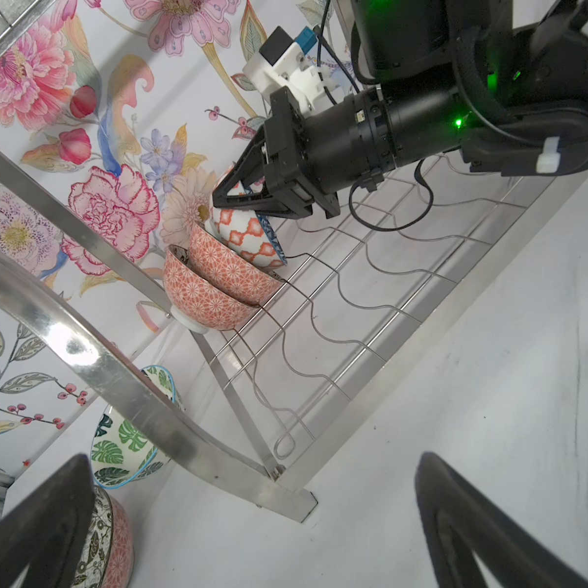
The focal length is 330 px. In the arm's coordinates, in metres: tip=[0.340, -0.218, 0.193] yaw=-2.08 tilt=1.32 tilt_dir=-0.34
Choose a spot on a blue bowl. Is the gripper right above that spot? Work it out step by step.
Blue bowl: at (248, 237)
Spot straight below the gripper: (420, 566)
Gap right in the picture: about -0.050 m
Gap up in the picture: about 0.219 m
Picture right, in the arm's axes = (cos(yaw), sin(yaw)) = (cos(-2.08), sin(-2.08)) = (-0.487, -0.873)
Picture up, in the arm's axes = (-sin(yaw), cos(yaw)) = (0.873, -0.487)
Move = gap right * picture right + gap up * picture up = -0.050 * (-0.487, -0.873) + 0.219 * (0.873, -0.487) = (0.216, -0.063) m
New position = tip + move = (0.340, -0.218) + (0.216, -0.063) = (0.556, -0.281) m
Length of the move = sqrt(0.216^2 + (-0.063)^2) = 0.225 m
Lined up (within 0.02 m)? 0.225 >= 0.02, so no
